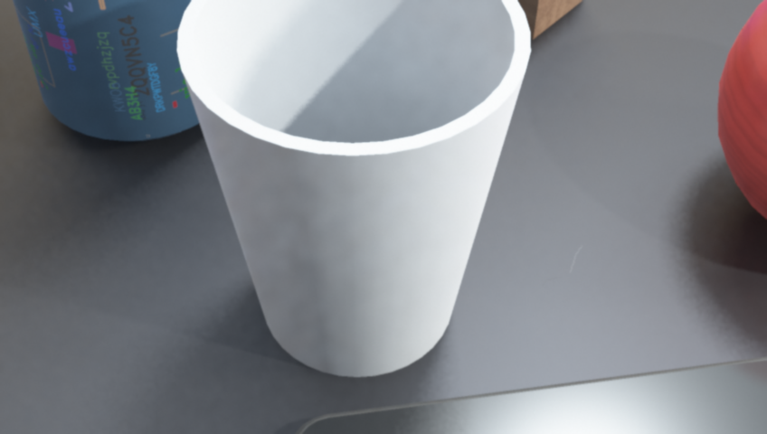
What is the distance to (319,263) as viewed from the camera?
0.224 m

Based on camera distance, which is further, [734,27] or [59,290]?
[734,27]

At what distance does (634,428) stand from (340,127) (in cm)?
10.2

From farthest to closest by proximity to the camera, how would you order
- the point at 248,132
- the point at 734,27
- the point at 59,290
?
the point at 734,27 → the point at 59,290 → the point at 248,132

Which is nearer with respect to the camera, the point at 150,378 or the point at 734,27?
the point at 150,378

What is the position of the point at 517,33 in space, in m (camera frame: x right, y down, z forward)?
(0.027, -0.037, 0.216)

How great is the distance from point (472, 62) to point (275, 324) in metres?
0.079

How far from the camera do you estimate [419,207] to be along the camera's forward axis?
210 mm

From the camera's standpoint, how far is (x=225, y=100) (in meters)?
0.237

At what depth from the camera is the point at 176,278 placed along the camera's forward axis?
285mm

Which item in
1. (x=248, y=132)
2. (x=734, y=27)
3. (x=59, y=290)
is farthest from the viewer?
(x=734, y=27)

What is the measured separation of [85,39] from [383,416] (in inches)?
5.04

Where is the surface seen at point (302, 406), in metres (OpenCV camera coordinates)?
(-0.020, 0.046, 0.259)

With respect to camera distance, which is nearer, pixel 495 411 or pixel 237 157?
pixel 237 157

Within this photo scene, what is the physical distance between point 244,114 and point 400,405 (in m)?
0.077

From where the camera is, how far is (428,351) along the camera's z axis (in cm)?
27.0

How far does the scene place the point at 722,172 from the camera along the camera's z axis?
0.314 metres

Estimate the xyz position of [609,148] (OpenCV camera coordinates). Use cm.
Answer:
(6.8, -2.0, 32.0)

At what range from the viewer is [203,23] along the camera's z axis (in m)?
0.223

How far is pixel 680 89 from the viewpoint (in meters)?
0.338

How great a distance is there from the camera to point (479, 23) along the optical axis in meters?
0.234

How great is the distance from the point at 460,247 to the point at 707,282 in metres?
0.086
